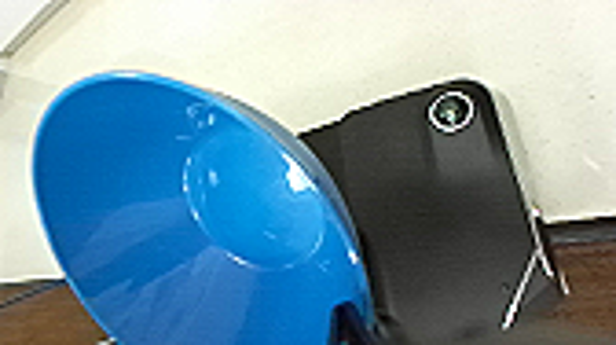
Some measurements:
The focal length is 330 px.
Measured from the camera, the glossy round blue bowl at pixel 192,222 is 203 millimeters away.
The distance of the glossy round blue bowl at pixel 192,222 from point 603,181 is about 753 millimeters.
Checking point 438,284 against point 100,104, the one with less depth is point 100,104.
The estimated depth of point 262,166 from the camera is 183 millimeters.
